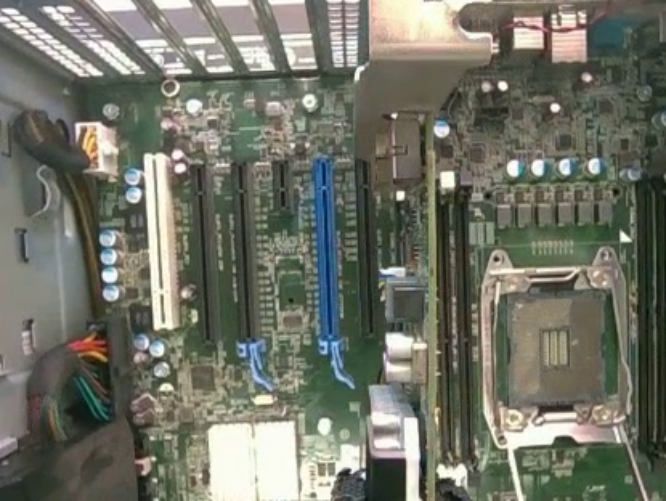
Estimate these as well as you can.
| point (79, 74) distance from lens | 31.4 cm |
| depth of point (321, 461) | 32.2 cm |
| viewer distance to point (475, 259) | 32.2 cm |
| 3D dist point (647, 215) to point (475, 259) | 9.1 cm |
